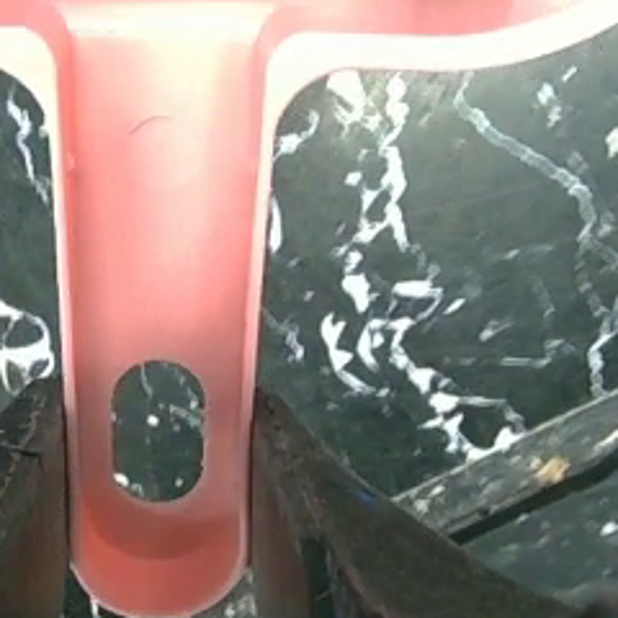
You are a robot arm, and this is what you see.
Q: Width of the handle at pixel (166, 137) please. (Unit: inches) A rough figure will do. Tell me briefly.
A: The handle at pixel (166, 137) is approximately 1 inch in width.
